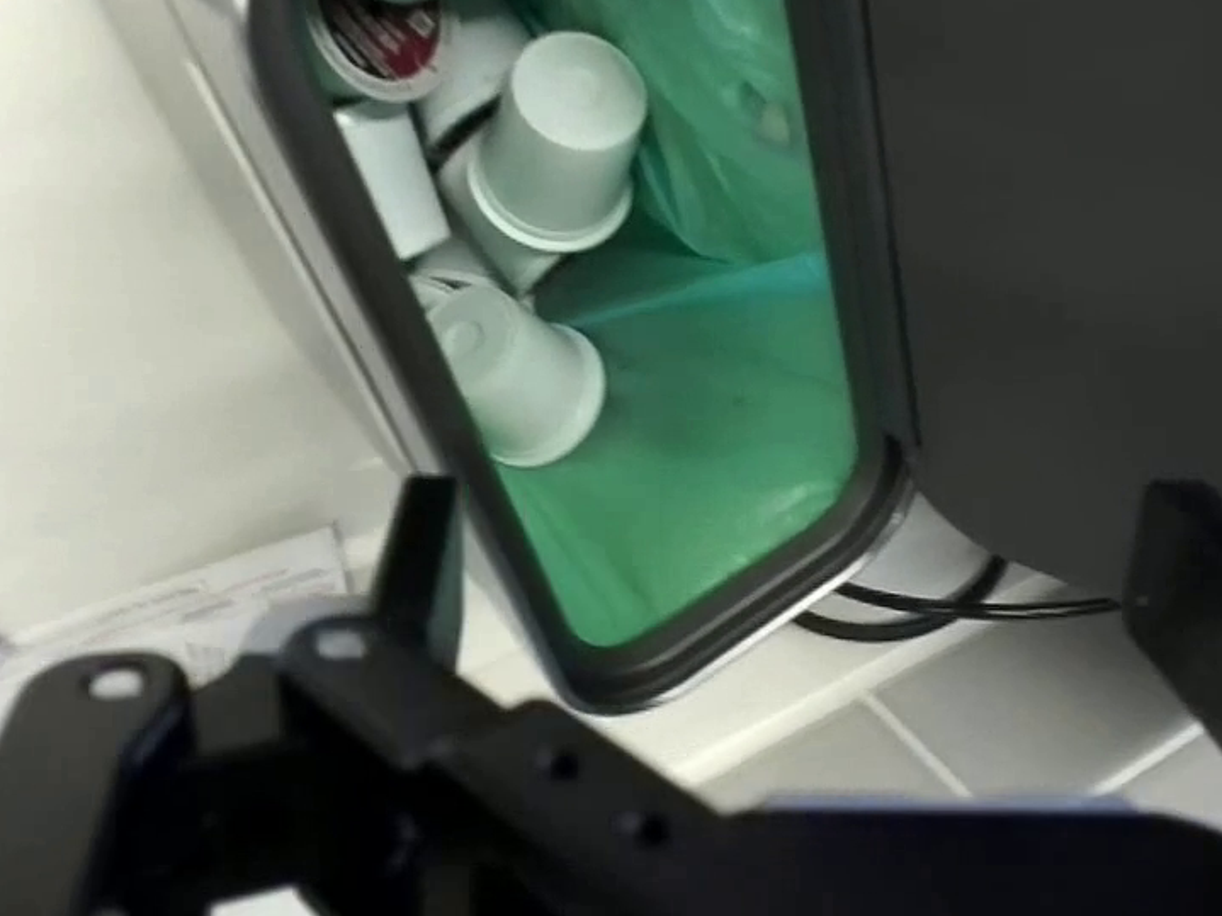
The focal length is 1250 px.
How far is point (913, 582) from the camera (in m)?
0.645
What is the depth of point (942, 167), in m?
0.259
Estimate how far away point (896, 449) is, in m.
0.340
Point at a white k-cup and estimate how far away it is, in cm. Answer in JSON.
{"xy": [524, 361], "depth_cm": 37.4}
